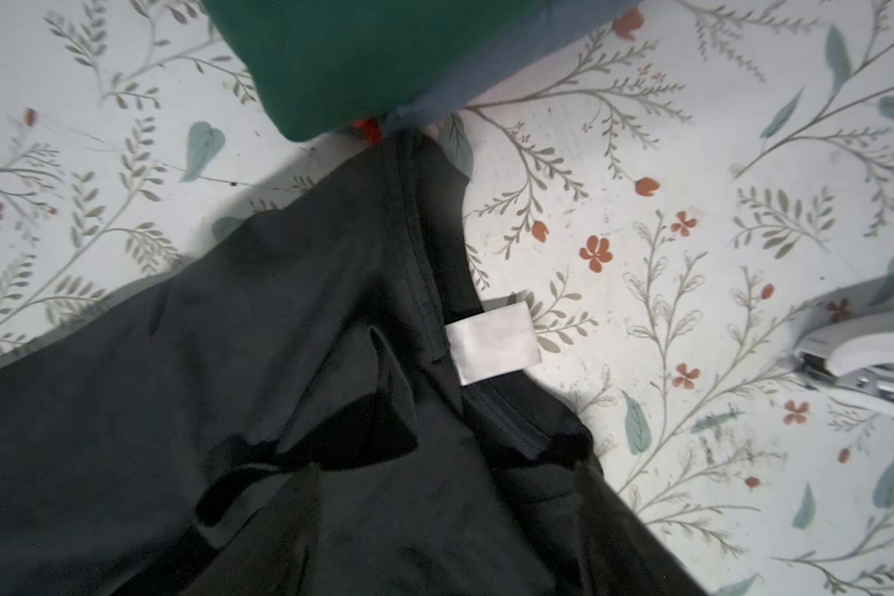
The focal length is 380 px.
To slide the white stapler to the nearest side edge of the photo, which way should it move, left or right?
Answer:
right
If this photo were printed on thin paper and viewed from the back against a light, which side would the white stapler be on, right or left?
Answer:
left
